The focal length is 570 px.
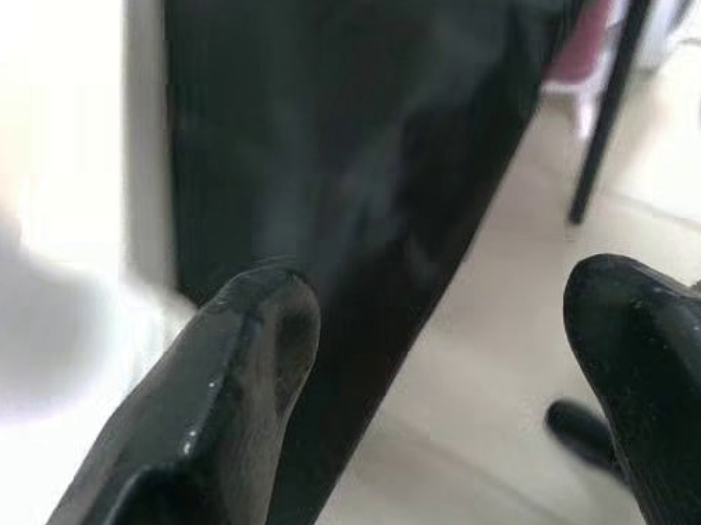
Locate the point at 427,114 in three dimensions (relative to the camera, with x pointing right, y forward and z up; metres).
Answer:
(0.026, 0.189, 0.050)

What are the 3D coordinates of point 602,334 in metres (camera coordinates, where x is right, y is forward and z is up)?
(0.039, 0.086, -0.011)

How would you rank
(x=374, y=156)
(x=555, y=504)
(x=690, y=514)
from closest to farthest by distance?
(x=690, y=514) < (x=374, y=156) < (x=555, y=504)

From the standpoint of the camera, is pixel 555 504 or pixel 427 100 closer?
pixel 427 100

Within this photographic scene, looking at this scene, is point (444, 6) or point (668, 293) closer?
point (668, 293)

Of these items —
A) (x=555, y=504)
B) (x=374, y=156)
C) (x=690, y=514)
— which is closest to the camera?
(x=690, y=514)

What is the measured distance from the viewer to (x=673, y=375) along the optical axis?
6.6cm

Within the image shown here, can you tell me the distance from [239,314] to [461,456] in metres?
0.830

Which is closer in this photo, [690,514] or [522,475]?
[690,514]

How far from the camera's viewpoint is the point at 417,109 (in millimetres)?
189

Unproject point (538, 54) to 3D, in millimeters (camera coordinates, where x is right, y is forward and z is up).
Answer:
(74, 216, 82)

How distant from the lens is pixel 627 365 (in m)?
0.078

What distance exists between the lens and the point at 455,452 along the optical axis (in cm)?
84.0

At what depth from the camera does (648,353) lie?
72 mm

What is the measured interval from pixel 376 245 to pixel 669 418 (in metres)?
0.112

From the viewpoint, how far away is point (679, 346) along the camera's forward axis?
6.7cm

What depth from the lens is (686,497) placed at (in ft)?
0.209

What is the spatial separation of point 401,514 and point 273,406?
84.1 cm

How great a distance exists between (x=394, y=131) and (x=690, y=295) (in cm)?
12.5

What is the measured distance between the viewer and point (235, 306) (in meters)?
0.077

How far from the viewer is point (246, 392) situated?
0.067m

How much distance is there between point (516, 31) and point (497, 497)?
0.761 meters
